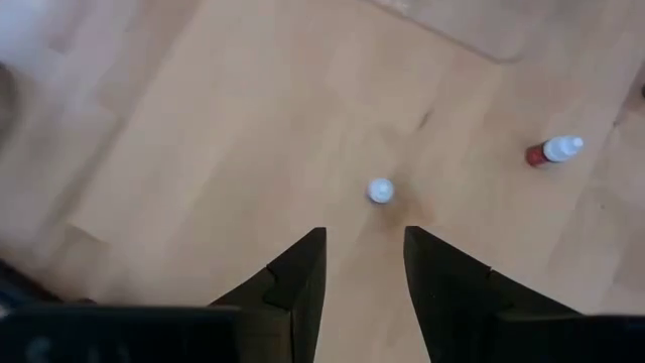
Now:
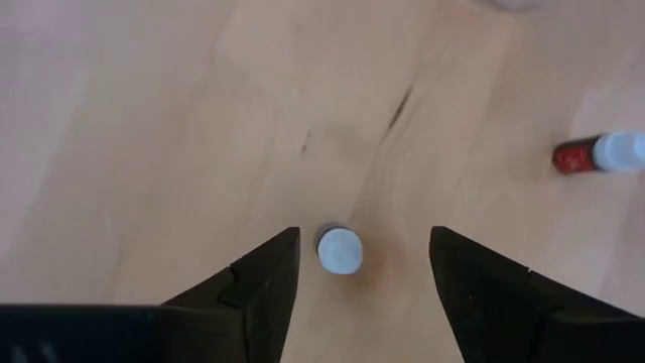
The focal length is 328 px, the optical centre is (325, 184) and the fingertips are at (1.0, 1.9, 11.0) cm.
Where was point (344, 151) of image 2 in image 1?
[389, 140]
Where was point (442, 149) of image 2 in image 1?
[450, 144]
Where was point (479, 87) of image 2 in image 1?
[476, 108]
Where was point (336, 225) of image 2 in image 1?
[381, 180]
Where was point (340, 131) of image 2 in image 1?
[387, 129]
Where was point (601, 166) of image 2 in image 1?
[550, 159]
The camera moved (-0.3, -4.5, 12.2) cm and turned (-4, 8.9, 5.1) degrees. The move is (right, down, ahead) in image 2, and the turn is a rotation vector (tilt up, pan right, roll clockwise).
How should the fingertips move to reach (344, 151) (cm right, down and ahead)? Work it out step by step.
In image 1: (389, 140)
Lens distortion: small
Corrected for the turn = (389, 140) rotated by (4, -8.9, -5.1) degrees = (333, 114)
Parallax in y = 114 - 151 = -37 px
Pixels from centre = 114 - 184 = -70 px
Depth = (focal length * move down - pixels from centre * move ahead) / parallax = (328 * (-4.5) - (-70) * 12.2) / (-37) = (-1476 - (-854)) / (-37) = -622 / (-37) = 16.8 cm
Right of the camera = (x - centre x) * depth / focal length = (344 - 325) * 16.8 / 328 = 1.0 cm
Down from the camera = (y - centre y) * depth / focal length = (151 - 184) * 16.8 / 328 = -1.7 cm
From the fingertips = (right, down, depth) - fingertips = (1.0, -1.7, 16.8) - (1.0, 1.9, 11.0) = (0.0, -3.6, 5.8) cm
Between the fingers? no
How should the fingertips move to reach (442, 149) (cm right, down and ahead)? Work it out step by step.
In image 1: (450, 144)
Lens distortion: small
Corrected for the turn = (450, 144) rotated by (4, -8.9, -5.1) degrees = (391, 114)
Parallax in x = 391 - 442 = -51 px
Pixels from centre = 391 - 325 = 66 px
Depth = (focal length * move right - pixels from centre * move ahead) / parallax = (328 * (-0.3) - 66 * 12.2) / (-51) = (-98.4 - 805.2) / (-51) = -903.6 / (-51) = 17.7 cm
Right of the camera = (x - centre x) * depth / focal length = (442 - 325) * 17.7 / 328 = 6.3 cm
Down from the camera = (y - centre y) * depth / focal length = (149 - 184) * 17.7 / 328 = -1.9 cm
From the fingertips = (right, down, depth) - fingertips = (6.3, -1.9, 17.7) - (1.0, 1.9, 11.0) = (5.3, -3.8, 6.7) cm
Between the fingers? no
